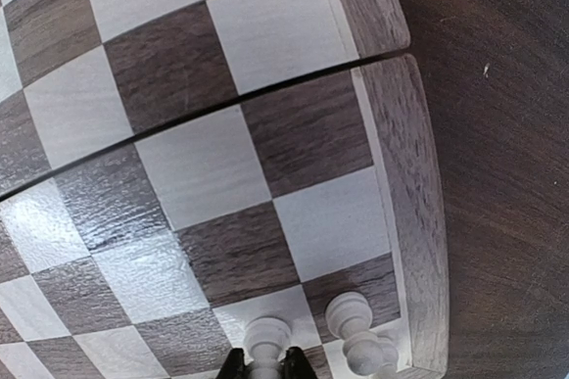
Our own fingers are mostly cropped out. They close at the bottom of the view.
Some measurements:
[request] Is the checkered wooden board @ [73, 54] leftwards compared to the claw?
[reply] yes
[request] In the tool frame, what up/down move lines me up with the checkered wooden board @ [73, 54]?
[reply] up by 8.9 cm
